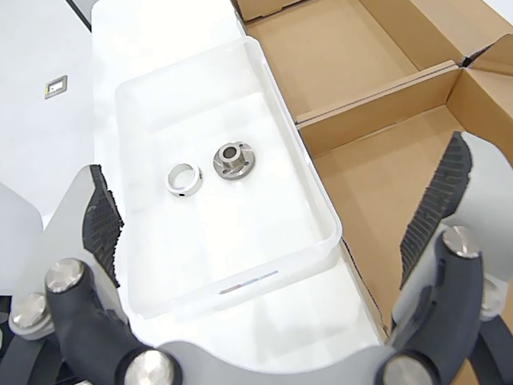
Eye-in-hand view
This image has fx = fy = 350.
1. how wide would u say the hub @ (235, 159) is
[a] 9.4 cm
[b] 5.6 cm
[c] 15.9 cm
b
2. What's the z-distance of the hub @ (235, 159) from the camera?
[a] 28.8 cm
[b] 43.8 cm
b
